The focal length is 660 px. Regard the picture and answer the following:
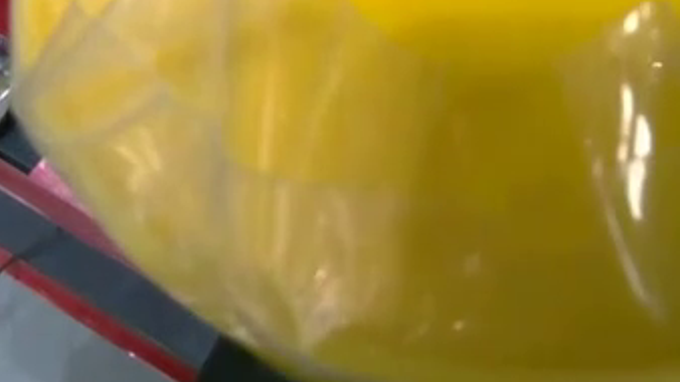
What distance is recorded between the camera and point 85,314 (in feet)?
3.76

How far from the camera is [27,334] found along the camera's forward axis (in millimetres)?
1191

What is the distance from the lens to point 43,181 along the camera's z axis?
2.603 ft

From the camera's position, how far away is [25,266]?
1.18 m

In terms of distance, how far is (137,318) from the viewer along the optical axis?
111.8cm

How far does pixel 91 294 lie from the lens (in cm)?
114.2
